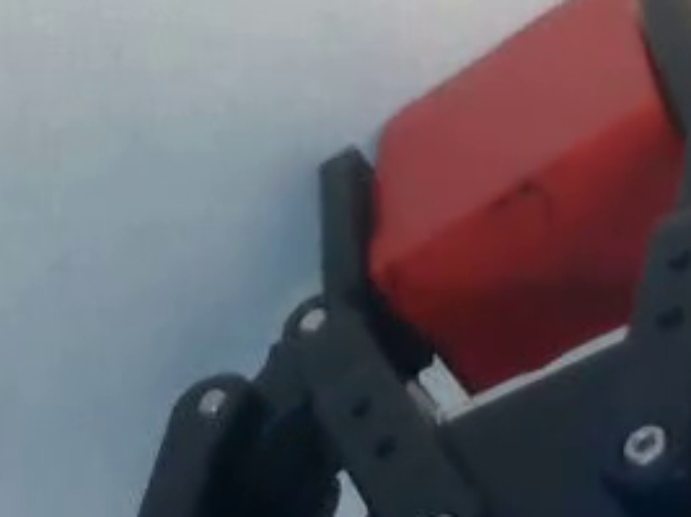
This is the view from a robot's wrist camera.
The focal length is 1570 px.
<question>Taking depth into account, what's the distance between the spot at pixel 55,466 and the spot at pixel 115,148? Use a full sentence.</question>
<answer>The distance of the spot at pixel 55,466 from the spot at pixel 115,148 is about 7.7 cm.</answer>
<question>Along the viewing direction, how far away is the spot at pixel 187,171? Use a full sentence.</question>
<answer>Along the camera's viewing axis, the spot at pixel 187,171 is 28.2 cm out.</answer>
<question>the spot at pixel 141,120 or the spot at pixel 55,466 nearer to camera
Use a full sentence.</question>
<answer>Between the spot at pixel 141,120 and the spot at pixel 55,466, the one more in the foreground is the spot at pixel 141,120.</answer>
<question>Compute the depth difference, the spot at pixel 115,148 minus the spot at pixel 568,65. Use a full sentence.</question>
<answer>The camera's distance to the spot at pixel 115,148 is greater than its distance to the spot at pixel 568,65 by 4.2 cm.</answer>
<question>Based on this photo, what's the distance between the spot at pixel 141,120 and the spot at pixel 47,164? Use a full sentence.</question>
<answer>The distance from the spot at pixel 141,120 to the spot at pixel 47,164 is 2.0 cm.</answer>
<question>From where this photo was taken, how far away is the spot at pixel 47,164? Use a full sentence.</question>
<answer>The estimated depth of the spot at pixel 47,164 from the camera is 28.3 cm.</answer>
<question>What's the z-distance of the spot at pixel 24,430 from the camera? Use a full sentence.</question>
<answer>The camera sees the spot at pixel 24,430 at a depth of 31.6 cm.</answer>
